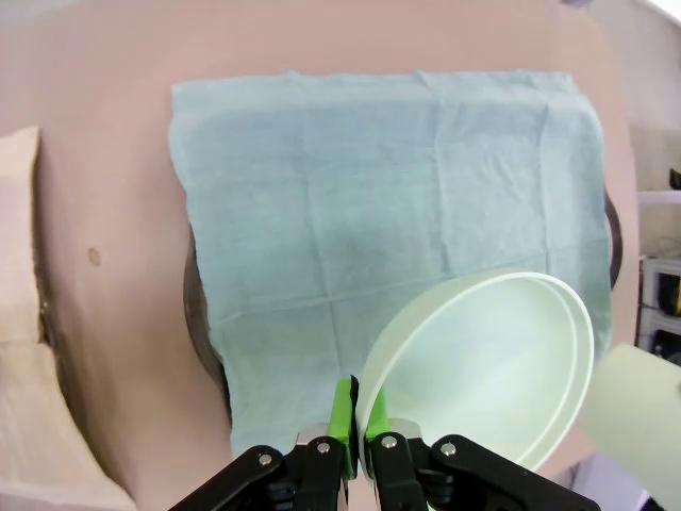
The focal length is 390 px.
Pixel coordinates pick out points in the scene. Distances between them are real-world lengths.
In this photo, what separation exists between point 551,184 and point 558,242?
5.7 centimetres

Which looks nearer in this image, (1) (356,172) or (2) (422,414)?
(2) (422,414)

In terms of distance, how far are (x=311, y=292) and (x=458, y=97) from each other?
0.662ft

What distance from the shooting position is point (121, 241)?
257mm

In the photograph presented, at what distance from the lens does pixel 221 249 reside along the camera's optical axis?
0.267m

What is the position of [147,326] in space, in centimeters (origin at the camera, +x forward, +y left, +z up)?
(26.9, 14.3, -4.8)

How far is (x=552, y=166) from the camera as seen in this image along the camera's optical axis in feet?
1.082

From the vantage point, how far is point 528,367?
6.61 inches

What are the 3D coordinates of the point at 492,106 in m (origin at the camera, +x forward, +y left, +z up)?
(0.302, -0.138, 0.138)

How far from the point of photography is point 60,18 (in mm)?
210

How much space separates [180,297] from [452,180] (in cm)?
23.6

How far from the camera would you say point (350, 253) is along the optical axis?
291 mm

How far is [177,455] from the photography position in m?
0.288

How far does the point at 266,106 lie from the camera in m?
0.268

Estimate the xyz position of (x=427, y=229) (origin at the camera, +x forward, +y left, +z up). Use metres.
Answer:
(0.303, -0.074, 0.027)

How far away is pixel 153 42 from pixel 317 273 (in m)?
0.224

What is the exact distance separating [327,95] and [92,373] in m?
0.288

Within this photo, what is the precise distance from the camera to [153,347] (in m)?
0.272

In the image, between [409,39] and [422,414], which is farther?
[409,39]

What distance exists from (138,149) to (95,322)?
5.32 inches
